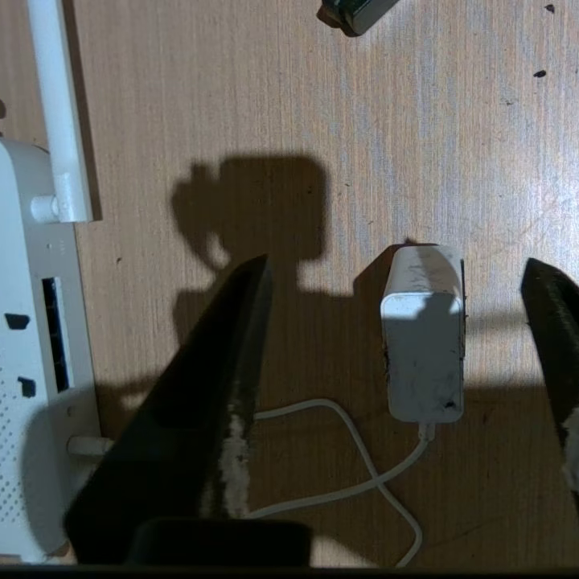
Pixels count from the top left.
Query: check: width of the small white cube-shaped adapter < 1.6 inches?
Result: Yes
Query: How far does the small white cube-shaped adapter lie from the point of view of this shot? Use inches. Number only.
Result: 6.8
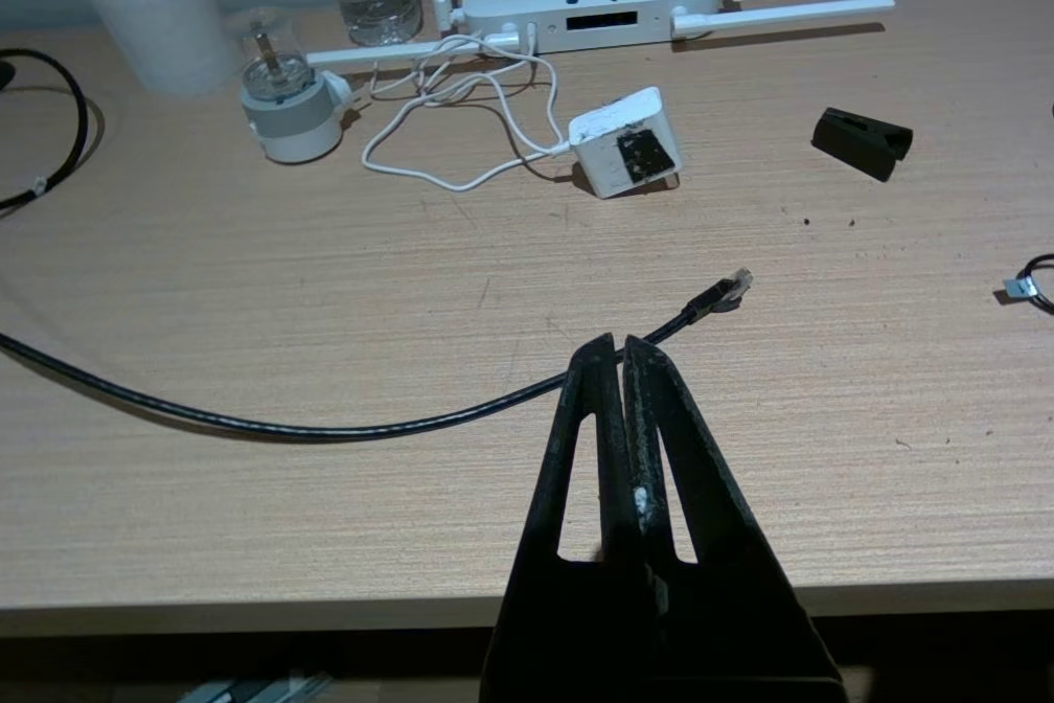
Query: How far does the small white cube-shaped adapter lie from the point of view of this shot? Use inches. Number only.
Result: 16.4
